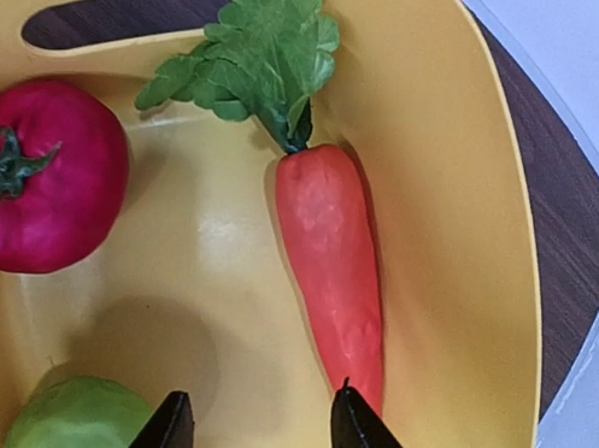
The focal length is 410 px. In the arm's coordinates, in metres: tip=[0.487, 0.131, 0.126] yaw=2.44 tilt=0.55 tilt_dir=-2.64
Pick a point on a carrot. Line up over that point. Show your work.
Carrot: pixel (263, 60)
Spot straight below the gripper: (216, 319)
Error right in the image ≈ 0.015 m
Error up in the image ≈ 0.114 m
Image right, in the arm's axes = (cos(yaw), sin(yaw)) = (cos(2.44), sin(2.44)) = (-0.764, 0.645)
Image up, in the arm's axes = (-sin(yaw), cos(yaw)) = (-0.645, -0.764)
Move = error right × image right + error up × image up = 0.015 × (-0.764, 0.645) + 0.114 × (-0.645, -0.764) = (-0.085, -0.077) m
New position = tip + move = (0.487, 0.131) + (-0.085, -0.077) = (0.402, 0.054) m
Length of the move = √((-0.085)² + (-0.077)²) = 0.115 m
Lined up already (within 0.02 m)? 0.115 ≥ 0.02, so no
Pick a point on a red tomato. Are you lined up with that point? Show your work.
Red tomato: pixel (37, 168)
Spot straight below the gripper: (216, 319)
Error right in the image ≈ -0.068 m
Error up in the image ≈ 0.065 m
Image right, in the arm's axes = (cos(yaw), sin(yaw)) = (cos(2.44), sin(2.44)) = (-0.764, 0.645)
Image up, in the arm's axes = (-sin(yaw), cos(yaw)) = (-0.645, -0.764)
Move = error right × image right + error up × image up = -0.068 × (-0.764, 0.645) + 0.065 × (-0.645, -0.764) = (0.010, -0.094) m
New position = tip + move = (0.487, 0.131) + (0.010, -0.094) = (0.497, 0.037) m
Length of the move = √(0.010² + (-0.094)²) = 0.095 m
Lined up (within 0.02 m)? 0.095 ≥ 0.02, so no
